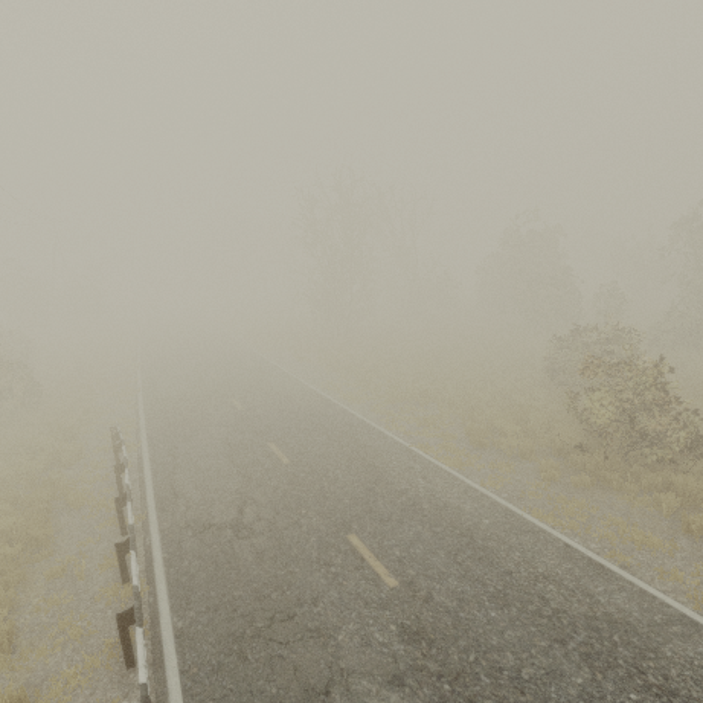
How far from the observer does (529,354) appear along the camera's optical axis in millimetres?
25841

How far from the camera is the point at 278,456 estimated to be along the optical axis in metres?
13.7

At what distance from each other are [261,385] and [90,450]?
26.6ft

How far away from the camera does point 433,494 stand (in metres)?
11.2

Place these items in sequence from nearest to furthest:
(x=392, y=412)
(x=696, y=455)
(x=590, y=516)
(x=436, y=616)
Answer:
1. (x=436, y=616)
2. (x=590, y=516)
3. (x=696, y=455)
4. (x=392, y=412)

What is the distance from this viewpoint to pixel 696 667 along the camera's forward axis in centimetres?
636

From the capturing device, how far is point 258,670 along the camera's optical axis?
644cm

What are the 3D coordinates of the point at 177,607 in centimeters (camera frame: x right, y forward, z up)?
(-294, 780, -434)

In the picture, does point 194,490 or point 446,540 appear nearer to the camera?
point 446,540

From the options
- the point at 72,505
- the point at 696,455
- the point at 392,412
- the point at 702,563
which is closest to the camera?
the point at 702,563

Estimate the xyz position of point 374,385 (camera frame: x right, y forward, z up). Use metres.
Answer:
(0.90, 20.59, -1.49)

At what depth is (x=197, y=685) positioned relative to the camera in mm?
6268

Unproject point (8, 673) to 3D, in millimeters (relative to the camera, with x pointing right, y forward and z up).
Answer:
(-5180, 6745, -4863)

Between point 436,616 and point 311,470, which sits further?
point 311,470

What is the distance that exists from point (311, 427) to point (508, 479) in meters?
6.51

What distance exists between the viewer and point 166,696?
242 inches

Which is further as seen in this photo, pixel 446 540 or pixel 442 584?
pixel 446 540

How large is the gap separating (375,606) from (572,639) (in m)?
2.80

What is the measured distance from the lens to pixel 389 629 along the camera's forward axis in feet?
23.2

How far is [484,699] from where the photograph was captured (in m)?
5.87
